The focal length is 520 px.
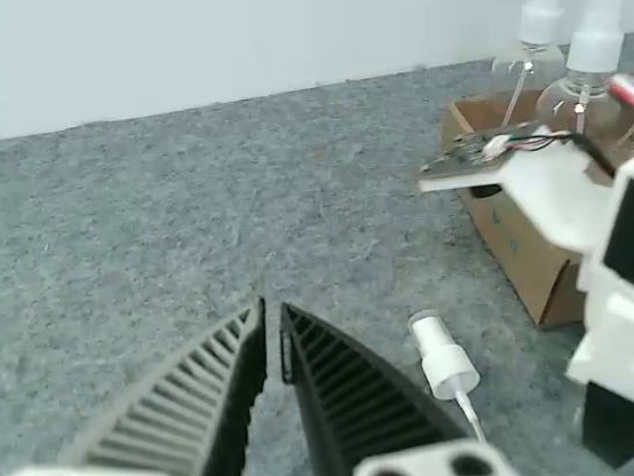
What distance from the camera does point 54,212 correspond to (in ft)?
1.046

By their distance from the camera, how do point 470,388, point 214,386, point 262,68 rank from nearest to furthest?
point 214,386, point 470,388, point 262,68

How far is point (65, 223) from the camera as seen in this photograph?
31.1 cm

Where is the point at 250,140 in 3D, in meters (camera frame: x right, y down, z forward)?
(-0.046, -0.068, 0.355)

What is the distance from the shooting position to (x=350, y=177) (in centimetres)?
31.9

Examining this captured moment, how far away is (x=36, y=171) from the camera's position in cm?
34.9

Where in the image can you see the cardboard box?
(517, 246)

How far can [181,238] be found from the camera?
0.295 metres

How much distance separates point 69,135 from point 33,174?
4.3 centimetres

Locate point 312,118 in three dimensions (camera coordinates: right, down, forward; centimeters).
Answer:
(-0.3, -8.5, 36.7)

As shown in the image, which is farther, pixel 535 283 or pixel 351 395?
pixel 535 283

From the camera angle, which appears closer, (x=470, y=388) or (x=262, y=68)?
(x=470, y=388)

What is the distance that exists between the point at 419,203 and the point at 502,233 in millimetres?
58

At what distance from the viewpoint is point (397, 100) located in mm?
375

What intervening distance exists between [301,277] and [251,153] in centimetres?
11.2

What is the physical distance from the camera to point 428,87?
384 millimetres

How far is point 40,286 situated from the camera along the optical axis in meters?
0.281

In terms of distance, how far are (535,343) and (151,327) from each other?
0.182 m
